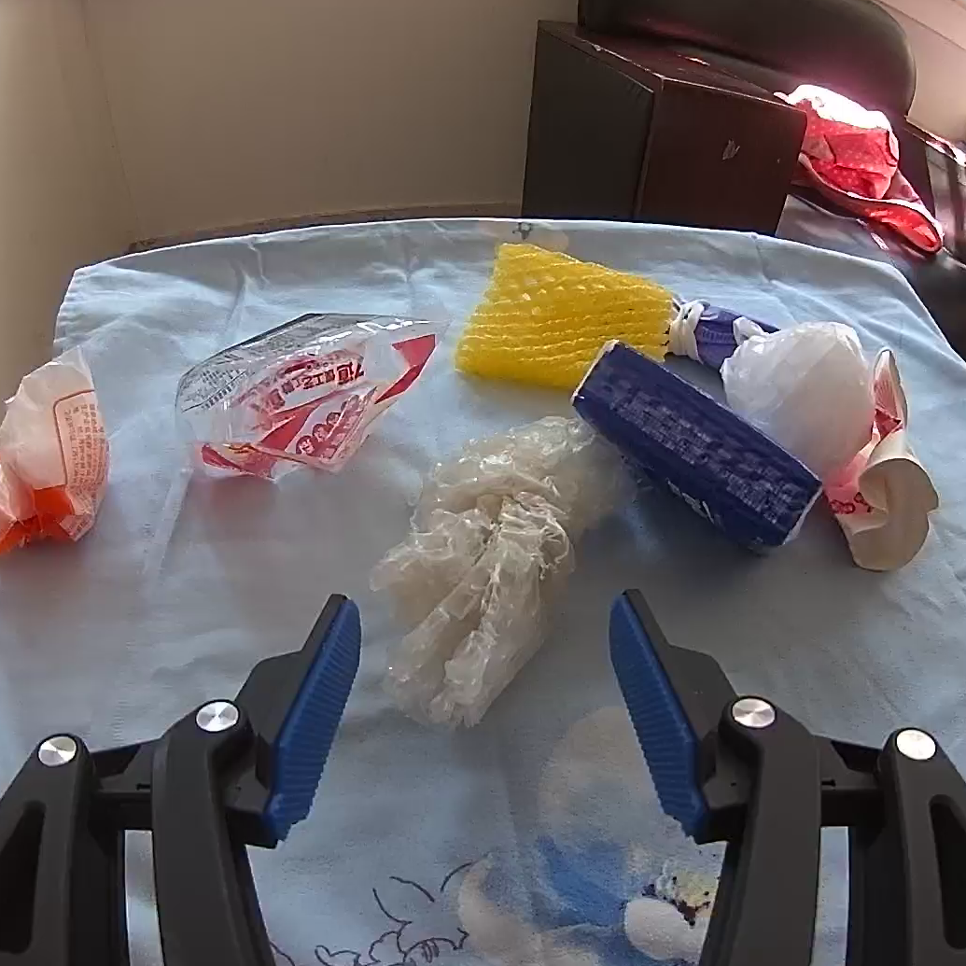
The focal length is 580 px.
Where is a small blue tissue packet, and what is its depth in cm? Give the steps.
Position in the image: (667, 427)
Endpoints: (666, 487), (724, 406)
Span in pixels = sqrt((724 - 666)**2 + (487 - 406)**2) = 100 px
Physical span ~ 2.7 cm
Distance from the camera = focal length * physical span / span in pixels = 580 * 2.7 / 100 = 15.7 cm
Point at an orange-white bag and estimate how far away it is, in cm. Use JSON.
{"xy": [39, 486], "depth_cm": 14.1}
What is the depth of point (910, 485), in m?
0.152
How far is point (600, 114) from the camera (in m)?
0.626
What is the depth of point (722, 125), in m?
0.480
